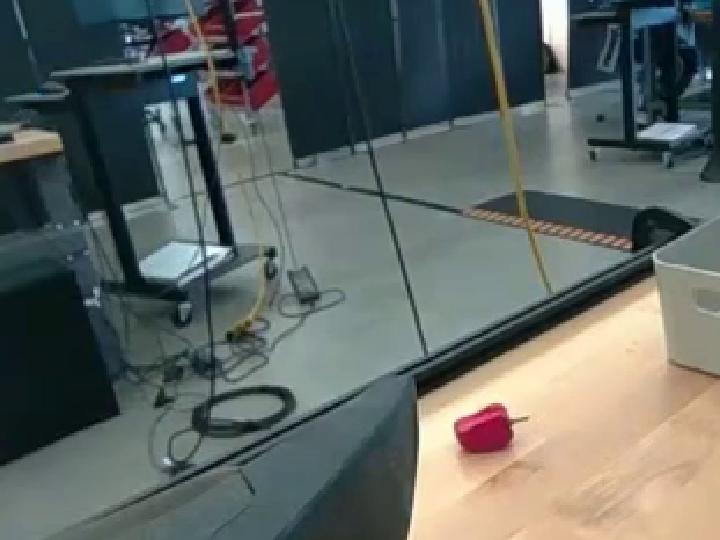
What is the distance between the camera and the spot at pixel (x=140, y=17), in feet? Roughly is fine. about 11 feet
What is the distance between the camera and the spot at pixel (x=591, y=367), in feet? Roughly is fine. about 2 feet
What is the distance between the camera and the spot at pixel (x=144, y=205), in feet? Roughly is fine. about 13 feet
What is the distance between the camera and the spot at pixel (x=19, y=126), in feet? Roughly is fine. about 10 feet
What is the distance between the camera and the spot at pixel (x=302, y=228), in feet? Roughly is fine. about 15 feet
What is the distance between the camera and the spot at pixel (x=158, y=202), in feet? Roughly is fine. about 13 feet
